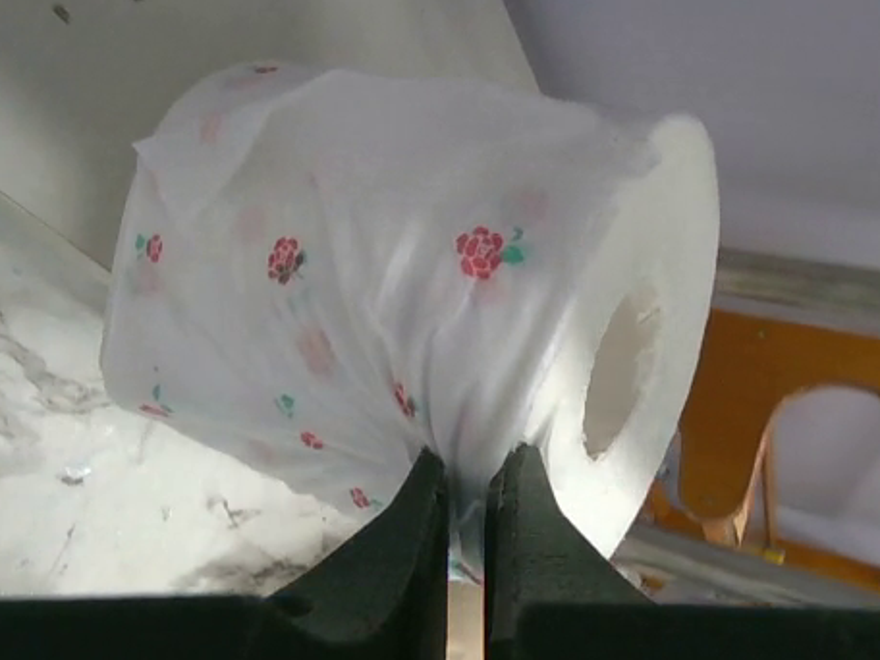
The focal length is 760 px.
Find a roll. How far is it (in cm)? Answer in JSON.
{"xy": [373, 269], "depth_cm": 13.3}
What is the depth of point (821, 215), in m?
0.405
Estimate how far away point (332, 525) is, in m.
0.406
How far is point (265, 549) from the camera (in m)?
0.365
